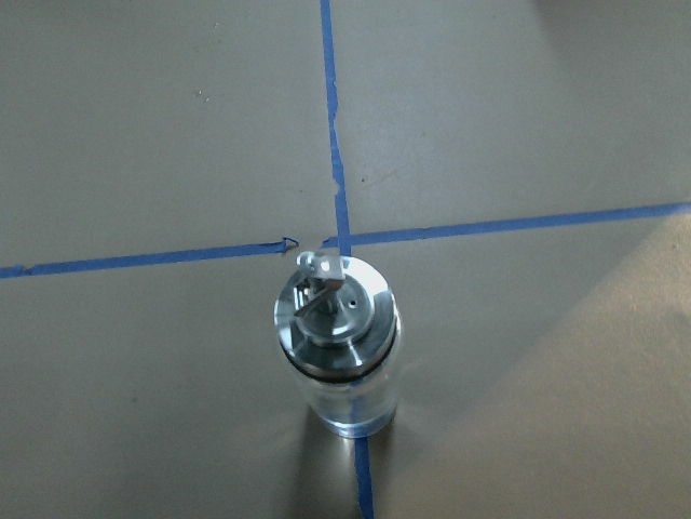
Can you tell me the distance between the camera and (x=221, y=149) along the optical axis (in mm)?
456

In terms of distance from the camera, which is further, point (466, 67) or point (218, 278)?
point (466, 67)

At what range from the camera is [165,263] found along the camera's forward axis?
1.334ft

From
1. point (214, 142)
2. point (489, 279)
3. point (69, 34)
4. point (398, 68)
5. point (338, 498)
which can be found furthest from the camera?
point (69, 34)

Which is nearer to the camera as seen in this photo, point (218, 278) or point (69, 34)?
point (218, 278)

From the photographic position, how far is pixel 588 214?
0.413 metres

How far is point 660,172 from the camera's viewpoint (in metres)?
0.428

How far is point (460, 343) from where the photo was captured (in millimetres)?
370

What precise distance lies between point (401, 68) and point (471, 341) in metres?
0.279

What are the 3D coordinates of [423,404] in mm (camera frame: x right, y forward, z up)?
(54, 351, -103)

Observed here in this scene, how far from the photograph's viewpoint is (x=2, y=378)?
370 mm

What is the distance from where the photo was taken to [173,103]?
483 mm

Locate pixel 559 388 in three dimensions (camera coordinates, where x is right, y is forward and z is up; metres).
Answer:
(0.150, 0.352, -0.092)

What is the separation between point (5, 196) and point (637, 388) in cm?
53.6

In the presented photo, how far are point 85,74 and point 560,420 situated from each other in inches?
20.96

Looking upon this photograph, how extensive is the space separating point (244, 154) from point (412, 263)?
184 millimetres

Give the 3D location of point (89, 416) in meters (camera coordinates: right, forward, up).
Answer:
(-0.184, 0.355, -0.113)

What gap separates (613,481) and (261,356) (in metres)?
0.253

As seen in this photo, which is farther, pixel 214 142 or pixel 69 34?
pixel 69 34

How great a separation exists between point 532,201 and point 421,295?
129 mm

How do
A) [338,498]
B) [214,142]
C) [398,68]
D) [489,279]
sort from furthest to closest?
[398,68]
[214,142]
[489,279]
[338,498]

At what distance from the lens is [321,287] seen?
17.8 centimetres

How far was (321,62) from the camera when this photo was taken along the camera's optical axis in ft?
1.639
